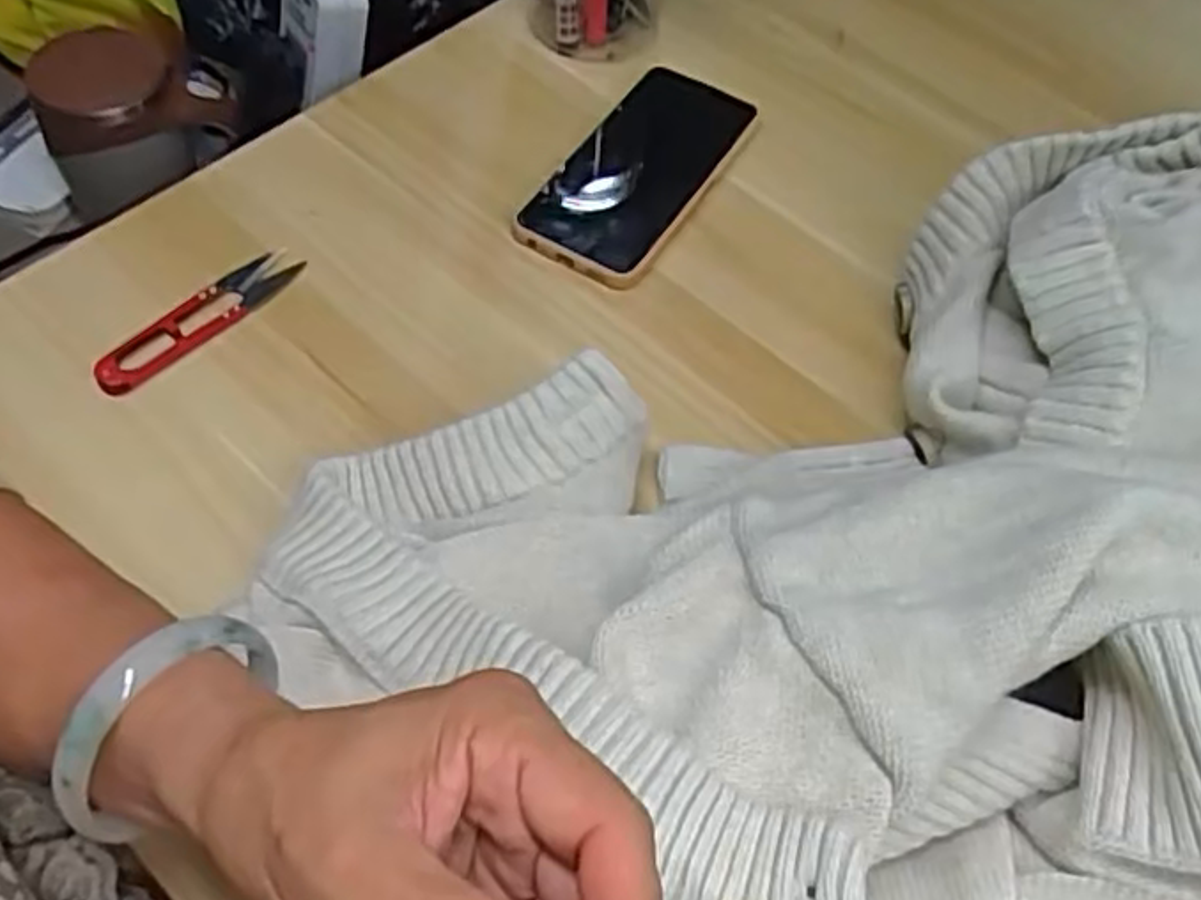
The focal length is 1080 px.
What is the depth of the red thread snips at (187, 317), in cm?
54.5
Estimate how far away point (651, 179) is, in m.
0.61
